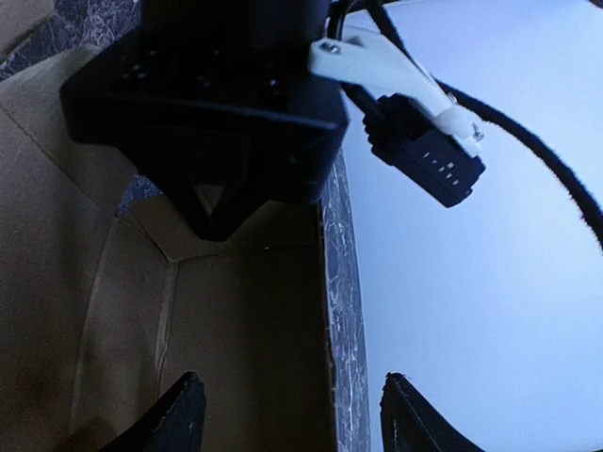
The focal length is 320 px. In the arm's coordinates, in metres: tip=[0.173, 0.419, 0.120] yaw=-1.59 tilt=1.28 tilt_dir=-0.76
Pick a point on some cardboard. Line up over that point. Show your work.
Cardboard: pixel (118, 305)
Going straight down, the gripper lands at: (96, 357)
Gap right in the picture ~ 0.012 m
Gap up in the picture ~ 0.029 m
Picture right, in the arm's axes = (cos(yaw), sin(yaw)) = (cos(-1.59), sin(-1.59)) = (-0.019, -1.000)
Picture up, in the arm's axes = (-sin(yaw), cos(yaw)) = (1.000, -0.019)
Move = gap right * picture right + gap up * picture up = 0.012 * (-0.019, -1.000) + 0.029 * (1.000, -0.019) = (0.029, -0.013) m
New position = tip + move = (0.173, 0.419) + (0.029, -0.013) = (0.202, 0.406) m
Length of the move = sqrt(0.029**2 + (-0.013)**2) = 0.032 m
Lined up before moving (within 0.02 m)? 0.032 >= 0.02, so no
